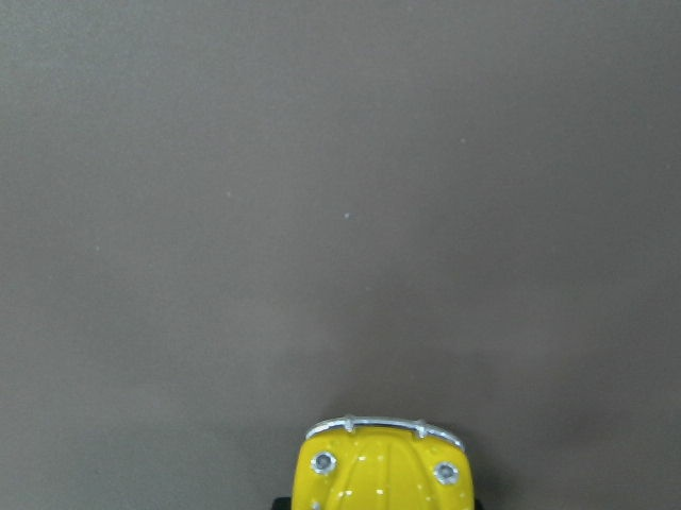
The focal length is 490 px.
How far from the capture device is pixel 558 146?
0.459 feet

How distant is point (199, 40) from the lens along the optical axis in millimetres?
141

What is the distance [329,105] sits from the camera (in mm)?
142

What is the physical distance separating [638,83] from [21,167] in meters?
0.181

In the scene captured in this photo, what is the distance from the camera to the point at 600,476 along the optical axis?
152 mm

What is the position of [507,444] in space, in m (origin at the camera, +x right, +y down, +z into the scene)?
(0.051, 0.058, 0.152)

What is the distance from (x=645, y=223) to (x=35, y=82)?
0.183 meters

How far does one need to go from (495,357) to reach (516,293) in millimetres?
20

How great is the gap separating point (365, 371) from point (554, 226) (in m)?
0.070

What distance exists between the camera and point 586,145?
0.458 feet

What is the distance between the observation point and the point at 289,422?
155 millimetres

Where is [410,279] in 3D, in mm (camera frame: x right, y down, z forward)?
(21, 7, 147)

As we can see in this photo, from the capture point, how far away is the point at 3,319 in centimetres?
15.6

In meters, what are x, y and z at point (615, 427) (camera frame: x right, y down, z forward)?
(0.084, 0.052, 0.150)

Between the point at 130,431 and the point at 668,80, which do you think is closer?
the point at 668,80

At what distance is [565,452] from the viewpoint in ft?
0.498

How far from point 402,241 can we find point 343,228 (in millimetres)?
18

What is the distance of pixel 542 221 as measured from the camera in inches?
5.63

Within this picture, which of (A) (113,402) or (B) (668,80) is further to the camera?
(A) (113,402)
